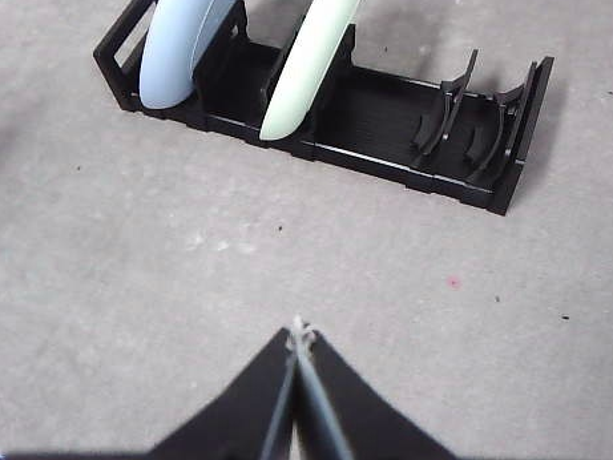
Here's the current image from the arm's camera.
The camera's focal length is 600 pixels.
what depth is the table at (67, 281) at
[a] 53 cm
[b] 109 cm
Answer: [a]
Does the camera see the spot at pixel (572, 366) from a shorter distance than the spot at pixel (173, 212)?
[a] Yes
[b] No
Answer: [a]
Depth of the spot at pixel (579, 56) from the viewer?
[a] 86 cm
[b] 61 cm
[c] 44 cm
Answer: [b]
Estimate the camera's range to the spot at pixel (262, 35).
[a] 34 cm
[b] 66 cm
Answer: [b]
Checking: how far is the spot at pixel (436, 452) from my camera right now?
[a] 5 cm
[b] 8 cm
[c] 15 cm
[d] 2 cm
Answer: [b]
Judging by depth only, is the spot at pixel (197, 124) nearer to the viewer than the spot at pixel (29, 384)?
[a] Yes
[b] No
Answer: [b]
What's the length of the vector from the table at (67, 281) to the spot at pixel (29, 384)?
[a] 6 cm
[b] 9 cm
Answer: [b]
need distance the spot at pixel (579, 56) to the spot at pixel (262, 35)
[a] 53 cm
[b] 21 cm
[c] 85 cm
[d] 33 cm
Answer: [d]
